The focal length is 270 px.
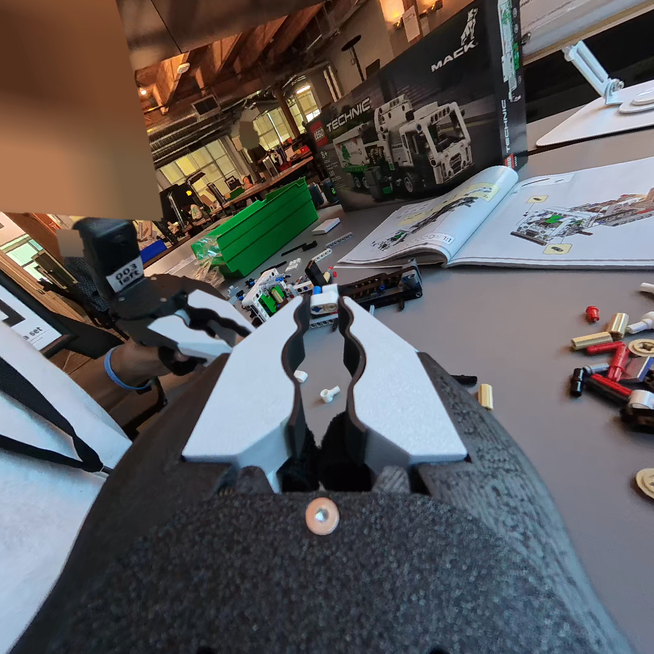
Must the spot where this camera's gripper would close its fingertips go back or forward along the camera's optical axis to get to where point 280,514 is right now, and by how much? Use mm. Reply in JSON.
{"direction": "back", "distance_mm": 102}

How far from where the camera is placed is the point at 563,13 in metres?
0.293

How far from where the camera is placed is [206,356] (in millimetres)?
264

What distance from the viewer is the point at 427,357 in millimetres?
93

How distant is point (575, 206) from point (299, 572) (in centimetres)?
35.4

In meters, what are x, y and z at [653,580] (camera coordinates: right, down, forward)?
(0.111, 0.086, 0.093)

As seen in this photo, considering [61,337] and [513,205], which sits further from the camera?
[61,337]

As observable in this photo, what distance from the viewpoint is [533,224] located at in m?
0.265

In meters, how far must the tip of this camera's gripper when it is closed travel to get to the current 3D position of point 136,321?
0.225

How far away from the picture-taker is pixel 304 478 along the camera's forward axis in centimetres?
17.7

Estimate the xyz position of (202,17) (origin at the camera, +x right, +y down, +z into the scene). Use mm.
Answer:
(-1548, -3832, 3402)

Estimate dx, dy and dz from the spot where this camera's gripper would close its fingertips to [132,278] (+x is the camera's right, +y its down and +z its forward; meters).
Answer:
(-0.211, -0.038, 0.146)

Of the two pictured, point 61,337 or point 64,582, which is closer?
point 64,582

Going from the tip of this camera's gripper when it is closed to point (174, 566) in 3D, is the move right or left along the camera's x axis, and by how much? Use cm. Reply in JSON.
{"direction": "left", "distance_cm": 2.3}

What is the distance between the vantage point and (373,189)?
0.543 m

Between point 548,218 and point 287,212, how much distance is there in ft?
1.748

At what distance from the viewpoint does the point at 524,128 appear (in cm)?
36.8

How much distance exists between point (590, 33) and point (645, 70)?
1.033 metres

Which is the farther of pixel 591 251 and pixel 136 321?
pixel 136 321

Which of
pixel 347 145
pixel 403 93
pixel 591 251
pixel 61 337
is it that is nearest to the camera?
pixel 591 251

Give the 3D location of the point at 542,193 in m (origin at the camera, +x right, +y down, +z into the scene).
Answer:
(0.235, -0.146, 0.300)

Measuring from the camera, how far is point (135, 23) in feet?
9.889

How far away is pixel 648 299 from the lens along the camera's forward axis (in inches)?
6.54

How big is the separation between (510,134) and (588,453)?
399 millimetres

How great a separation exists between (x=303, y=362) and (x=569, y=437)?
0.205m

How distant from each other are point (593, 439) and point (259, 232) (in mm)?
629

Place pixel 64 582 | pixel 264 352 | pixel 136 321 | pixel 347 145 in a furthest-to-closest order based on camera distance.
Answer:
pixel 347 145, pixel 136 321, pixel 264 352, pixel 64 582
